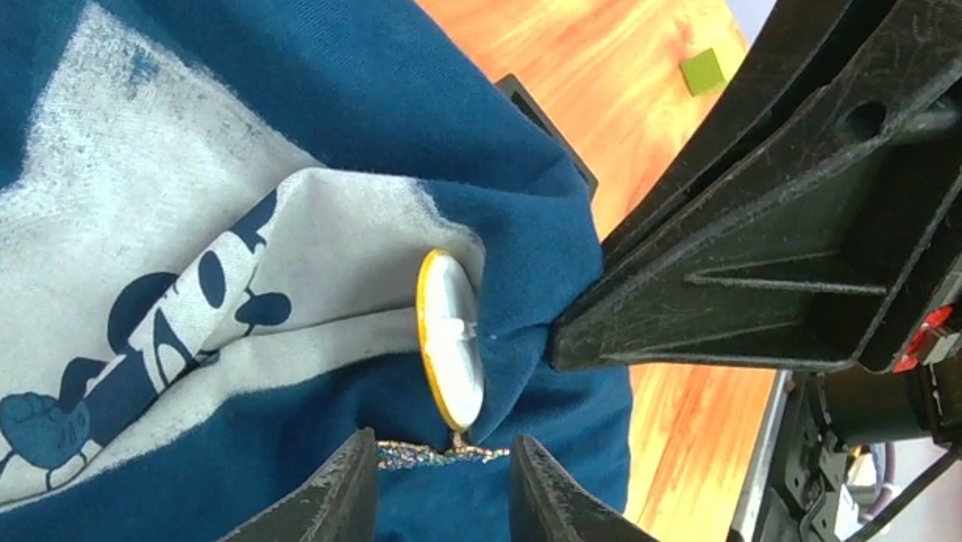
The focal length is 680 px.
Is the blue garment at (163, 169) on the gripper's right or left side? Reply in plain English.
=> To grasp the blue garment at (163, 169), the jaws have to slide left.
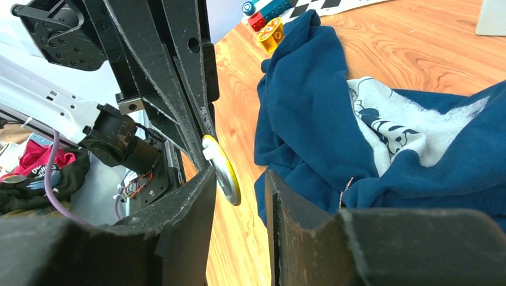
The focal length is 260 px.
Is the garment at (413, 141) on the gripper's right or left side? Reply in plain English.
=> To grasp the garment at (413, 141), the jaws have to slide right.
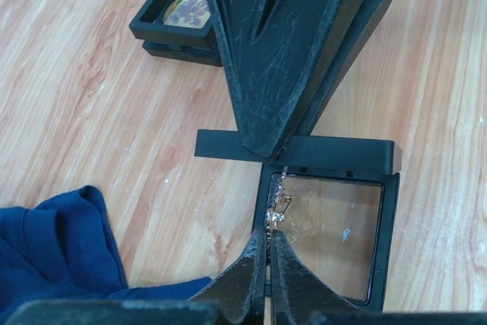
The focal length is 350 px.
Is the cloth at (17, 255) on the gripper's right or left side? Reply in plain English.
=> To grasp the cloth at (17, 255), the jaws have to slide left.
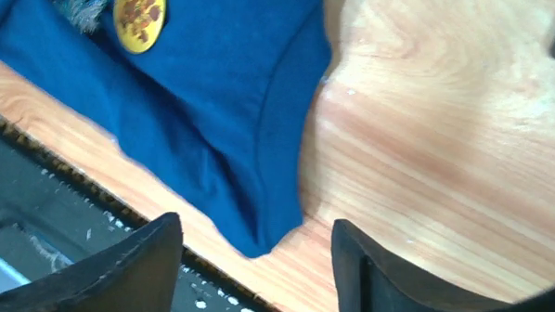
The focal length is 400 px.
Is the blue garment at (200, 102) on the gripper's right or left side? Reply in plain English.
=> To grasp the blue garment at (200, 102), the jaws have to slide left.
